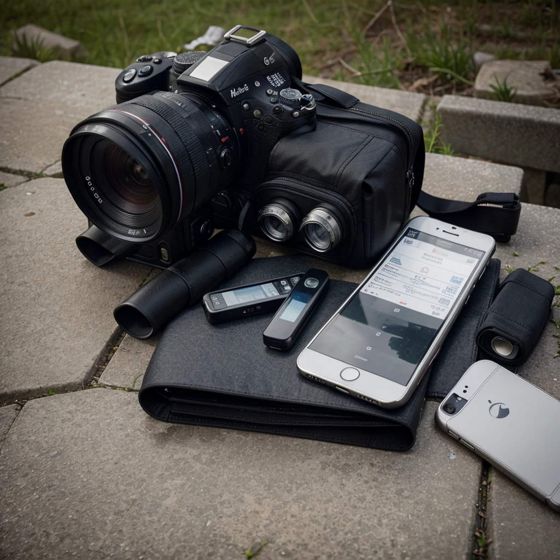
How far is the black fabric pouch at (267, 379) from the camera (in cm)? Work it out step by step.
Edge pixels: (138, 393), (478, 350)
True span: about 20.2 cm
Apparent span = sqrt((478 - 138)^2 + (393 - 350)^2) = 343 px
Focal length: about 660 px
Depth = focal length * true span / apparent span = 660 * 20.2 / 343 = 38.9 cm
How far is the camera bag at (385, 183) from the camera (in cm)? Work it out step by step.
Edge pixels: (273, 146), (509, 240)
True span: about 17.6 cm
Apparent span = sqrt((509 - 273)^2 + (240 - 146)^2) = 254 px
Depth = focal length * true span / apparent span = 660 * 17.6 / 254 = 45.7 cm
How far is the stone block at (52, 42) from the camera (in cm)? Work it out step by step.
Edge pixels: (13, 36), (83, 52)
True span: about 9.9 cm
Apparent span = sqrt((83 - 13)^2 + (52 - 36)^2) = 72 px
Depth = focal length * true span / apparent span = 660 * 9.9 / 72 = 90.8 cm
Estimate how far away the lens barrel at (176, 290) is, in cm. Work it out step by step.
Edge pixels: (122, 329), (247, 235)
True span: about 10.5 cm
Apparent span = sqrt((247 - 122)^2 + (329 - 235)^2) = 156 px
Depth = focal length * true span / apparent span = 660 * 10.5 / 156 = 44.4 cm
